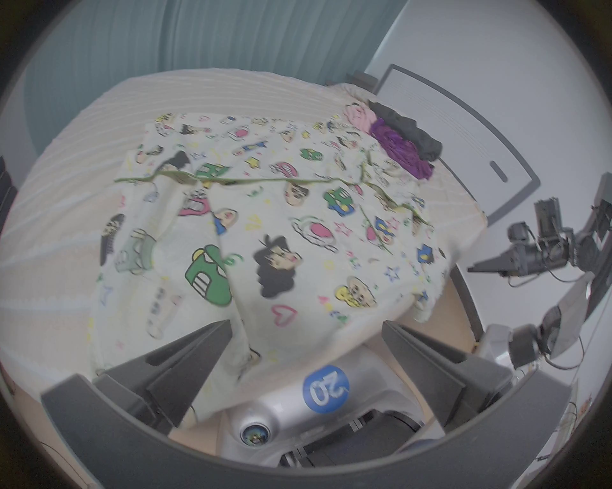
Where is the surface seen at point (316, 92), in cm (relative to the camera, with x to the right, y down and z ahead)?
(5.8, -83.5, 70.4)

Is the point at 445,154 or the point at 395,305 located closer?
the point at 395,305

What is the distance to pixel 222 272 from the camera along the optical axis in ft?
0.441

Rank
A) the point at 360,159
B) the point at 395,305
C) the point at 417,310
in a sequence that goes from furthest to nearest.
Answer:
the point at 360,159 > the point at 417,310 > the point at 395,305

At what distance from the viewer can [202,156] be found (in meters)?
0.201

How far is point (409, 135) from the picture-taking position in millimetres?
472

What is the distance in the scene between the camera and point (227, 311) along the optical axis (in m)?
0.119

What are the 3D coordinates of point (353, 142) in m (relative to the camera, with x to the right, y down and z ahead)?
(0.127, -0.267, 0.383)

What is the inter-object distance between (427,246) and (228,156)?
1.169 ft

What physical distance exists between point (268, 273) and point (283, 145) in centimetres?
24.8

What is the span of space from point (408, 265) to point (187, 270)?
0.274 meters

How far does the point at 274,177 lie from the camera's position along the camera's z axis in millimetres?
219

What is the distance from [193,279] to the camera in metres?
0.122

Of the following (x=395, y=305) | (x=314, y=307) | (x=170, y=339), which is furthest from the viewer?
(x=395, y=305)

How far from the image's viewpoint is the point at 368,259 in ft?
0.672

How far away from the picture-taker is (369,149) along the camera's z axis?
1.224 ft

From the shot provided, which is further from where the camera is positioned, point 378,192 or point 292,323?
point 378,192

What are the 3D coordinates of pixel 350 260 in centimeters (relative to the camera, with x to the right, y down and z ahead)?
(5.4, 1.9, 19.4)

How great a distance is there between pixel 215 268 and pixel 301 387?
273mm

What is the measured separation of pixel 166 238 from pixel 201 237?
0.118ft

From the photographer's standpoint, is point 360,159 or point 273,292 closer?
point 273,292

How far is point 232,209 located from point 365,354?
394mm

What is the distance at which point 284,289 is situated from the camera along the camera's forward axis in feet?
0.490
